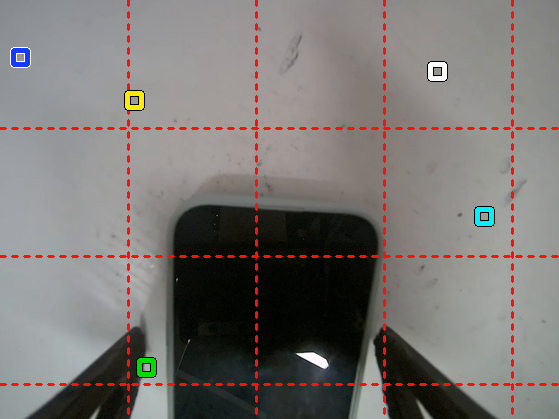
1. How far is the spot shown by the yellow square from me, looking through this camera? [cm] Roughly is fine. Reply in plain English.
The range from the camera to the spot shown by the yellow square is 8 cm.
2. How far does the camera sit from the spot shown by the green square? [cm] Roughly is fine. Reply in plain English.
The spot shown by the green square lies at roughly 10 cm from the camera.
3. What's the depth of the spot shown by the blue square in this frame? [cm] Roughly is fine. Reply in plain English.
Measured from the camera, the spot shown by the blue square is 7 cm away.
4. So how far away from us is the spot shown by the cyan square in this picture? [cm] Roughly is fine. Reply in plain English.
Relative to the camera, the spot shown by the cyan square sits at a depth of 10 cm.
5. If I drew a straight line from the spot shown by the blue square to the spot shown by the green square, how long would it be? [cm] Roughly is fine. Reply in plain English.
The segment joining the spot shown by the blue square and the spot shown by the green square has a length of 12 cm.
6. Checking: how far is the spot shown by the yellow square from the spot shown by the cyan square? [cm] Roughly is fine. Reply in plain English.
Measured in 3D, the distance from the spot shown by the yellow square to the spot shown by the cyan square is 14 cm.
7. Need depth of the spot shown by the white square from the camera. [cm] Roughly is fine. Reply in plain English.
In this image, the depth of the spot shown by the white square is roughly 9 cm.
